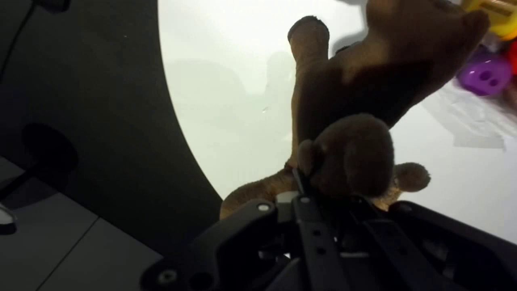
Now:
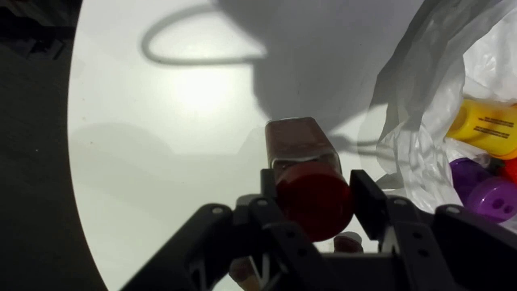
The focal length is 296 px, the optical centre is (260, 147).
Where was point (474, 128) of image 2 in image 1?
[480, 5]
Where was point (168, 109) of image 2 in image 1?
out of view
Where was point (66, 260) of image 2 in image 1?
[144, 136]
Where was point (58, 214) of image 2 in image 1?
[140, 96]
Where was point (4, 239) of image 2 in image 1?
[100, 110]
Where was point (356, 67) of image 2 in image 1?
out of view
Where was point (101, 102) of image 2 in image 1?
out of view
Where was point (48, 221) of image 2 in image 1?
[132, 101]
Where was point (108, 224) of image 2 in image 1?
[181, 66]
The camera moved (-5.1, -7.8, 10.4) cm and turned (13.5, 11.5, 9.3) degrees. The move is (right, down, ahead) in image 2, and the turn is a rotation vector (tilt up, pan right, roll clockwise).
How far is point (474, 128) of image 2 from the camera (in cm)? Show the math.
In image 1: (480, 5)
Lens distortion: small
Corrected for the turn = (480, 5) rotated by (-13.5, -11.5, -9.3) degrees = (370, 71)
Parallax in x = 370 - 474 = -104 px
Pixels from centre = 370 - 260 = 110 px
Depth = (focal length * move right - pixels from centre * move ahead) / parallax = (296 * (-5.1) - 110 * 10.4) / (-104) = (-1509.6 - 1144) / (-104) = -2653.6 / (-104) = 25.5 cm
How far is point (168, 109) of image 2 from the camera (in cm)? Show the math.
In image 1: out of view, so can't triangulate
Depth by eye: about 28.7 cm
